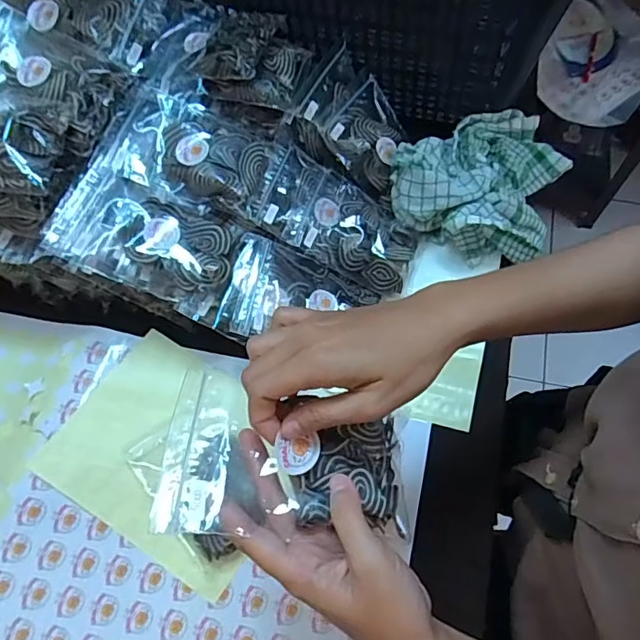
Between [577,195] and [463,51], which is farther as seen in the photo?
[577,195]

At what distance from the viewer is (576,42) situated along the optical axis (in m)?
1.06

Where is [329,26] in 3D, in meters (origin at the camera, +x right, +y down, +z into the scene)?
(0.010, -0.282, 0.503)

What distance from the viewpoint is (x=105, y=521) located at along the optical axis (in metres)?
0.48

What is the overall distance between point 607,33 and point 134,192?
1109 millimetres

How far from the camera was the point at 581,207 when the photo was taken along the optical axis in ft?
4.80

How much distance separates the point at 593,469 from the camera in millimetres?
292

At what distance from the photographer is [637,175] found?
58.20 inches

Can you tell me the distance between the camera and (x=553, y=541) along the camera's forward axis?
1.220 feet

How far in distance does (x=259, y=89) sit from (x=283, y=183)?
88 millimetres

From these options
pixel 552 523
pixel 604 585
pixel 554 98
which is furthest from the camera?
pixel 554 98

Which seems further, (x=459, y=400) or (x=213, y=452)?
(x=459, y=400)

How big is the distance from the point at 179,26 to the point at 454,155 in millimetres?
304

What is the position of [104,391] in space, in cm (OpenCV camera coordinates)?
(-20.4, 6.9, 51.7)

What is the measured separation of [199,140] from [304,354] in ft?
0.96

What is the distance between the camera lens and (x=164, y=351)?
20.90 inches

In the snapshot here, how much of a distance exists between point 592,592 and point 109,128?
1.658 feet

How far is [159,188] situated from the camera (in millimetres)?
476

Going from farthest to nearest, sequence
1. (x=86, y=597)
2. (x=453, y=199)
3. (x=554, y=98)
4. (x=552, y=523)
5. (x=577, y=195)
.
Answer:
(x=577, y=195) > (x=554, y=98) > (x=453, y=199) > (x=86, y=597) > (x=552, y=523)

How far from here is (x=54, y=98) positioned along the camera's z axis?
457 millimetres

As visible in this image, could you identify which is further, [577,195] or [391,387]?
[577,195]

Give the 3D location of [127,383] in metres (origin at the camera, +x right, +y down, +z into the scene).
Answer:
(-0.184, 0.061, 0.519)

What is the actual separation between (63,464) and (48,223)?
0.699ft
